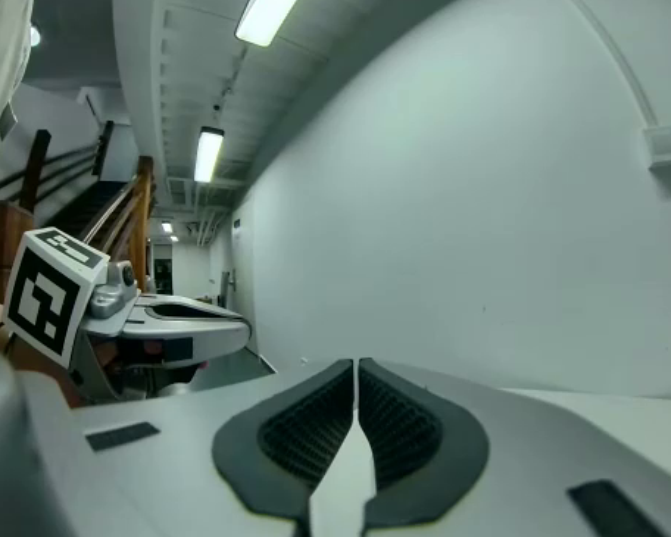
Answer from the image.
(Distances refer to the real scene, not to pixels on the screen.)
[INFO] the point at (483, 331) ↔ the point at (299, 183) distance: 140.2 cm
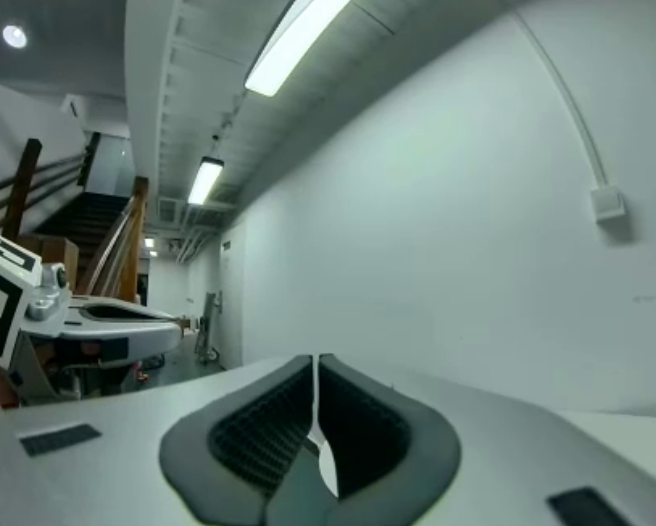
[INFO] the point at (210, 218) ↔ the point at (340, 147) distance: 326.5 cm
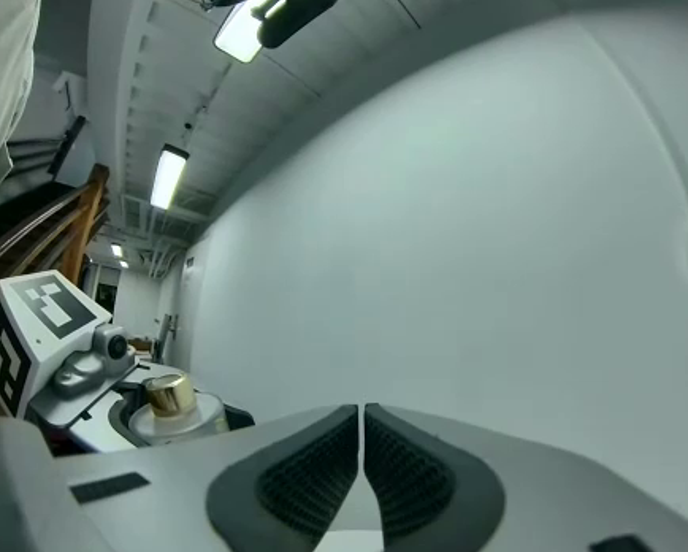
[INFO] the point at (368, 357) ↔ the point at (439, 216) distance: 42.3 cm
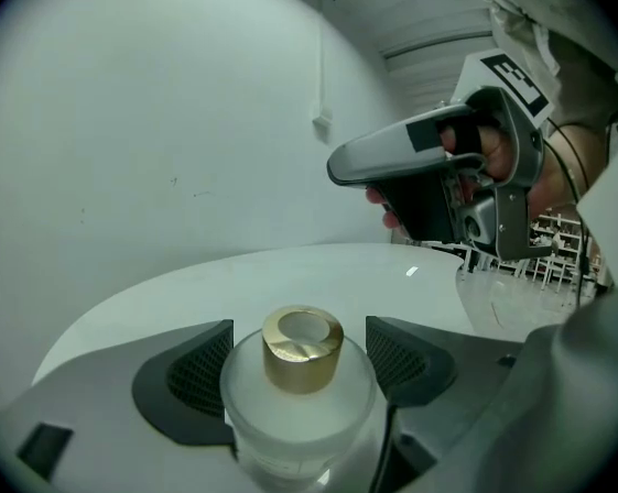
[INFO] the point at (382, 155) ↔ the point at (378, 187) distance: 3.4 cm
